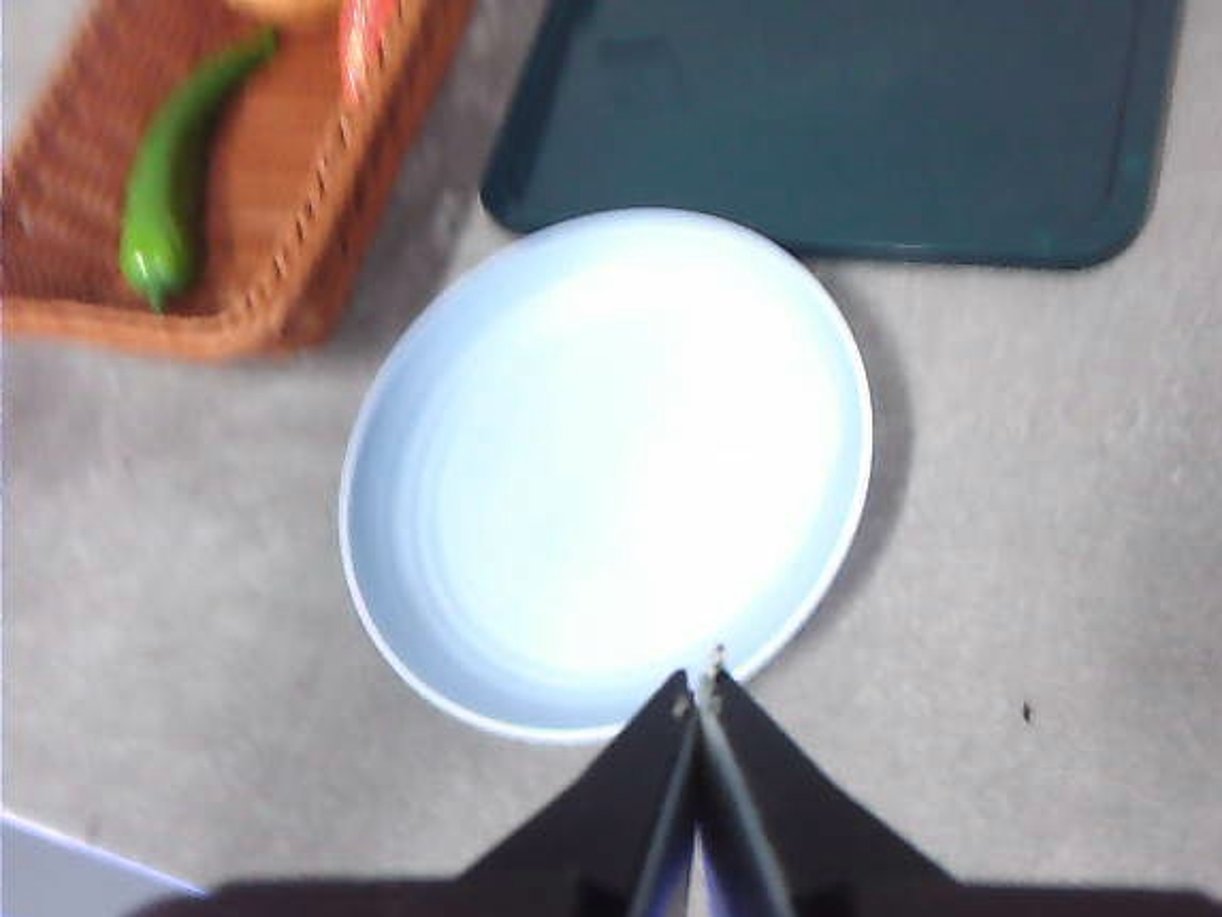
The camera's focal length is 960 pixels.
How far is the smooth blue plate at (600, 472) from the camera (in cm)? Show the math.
Actual size ≈ 20.1 cm
Edges: (350, 586), (860, 357)
Size in pixels = √((860 − 350)² + (586 − 357)²) = 559 px
Distance from the camera = focal length × actual size ÷ size in pixels = 960 × 20.1 ÷ 559 = 34.5 cm
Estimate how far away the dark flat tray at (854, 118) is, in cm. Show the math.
Actual size ≈ 26.8 cm
Edges: (500, 135), (1163, 135)
Size in pixels = 1163 − 500 = 663 px
Distance from the camera = focal length × actual size ÷ size in pixels = 960 × 26.8 ÷ 663 = 38.8 cm
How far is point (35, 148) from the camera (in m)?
0.44
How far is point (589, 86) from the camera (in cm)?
42.5
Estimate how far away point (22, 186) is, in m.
0.44
